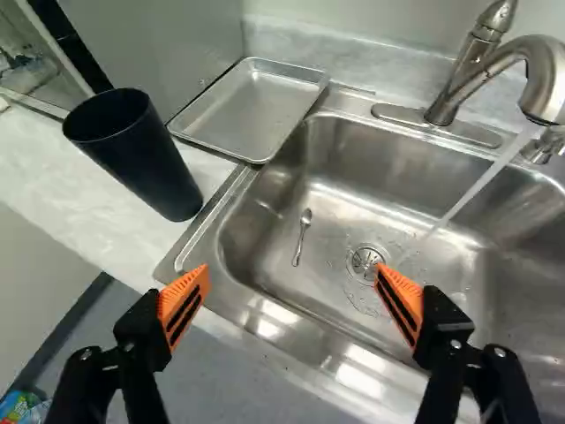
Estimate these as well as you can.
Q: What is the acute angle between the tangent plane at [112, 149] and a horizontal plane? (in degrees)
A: 84
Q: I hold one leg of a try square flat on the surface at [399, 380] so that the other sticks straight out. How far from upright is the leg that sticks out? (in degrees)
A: 1
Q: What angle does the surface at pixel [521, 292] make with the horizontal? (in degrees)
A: 87
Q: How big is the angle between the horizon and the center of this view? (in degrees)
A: 59
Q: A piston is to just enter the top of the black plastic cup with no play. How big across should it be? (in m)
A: 0.081
